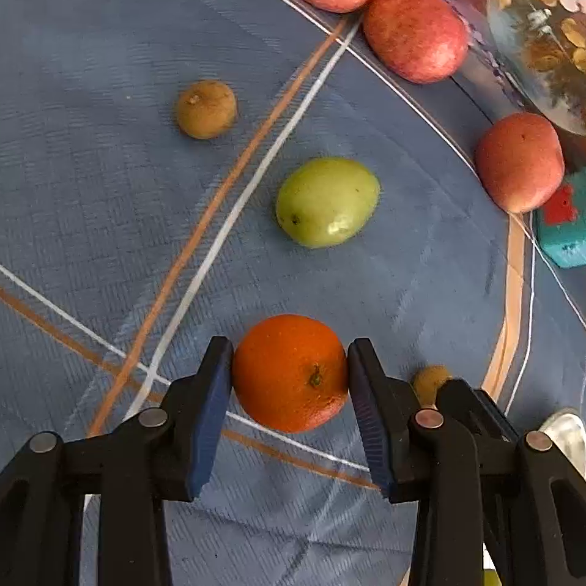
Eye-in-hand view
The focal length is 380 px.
| farther object (the green fruit | the orange) | the green fruit |
| the green fruit grip opening | 0.046 m |
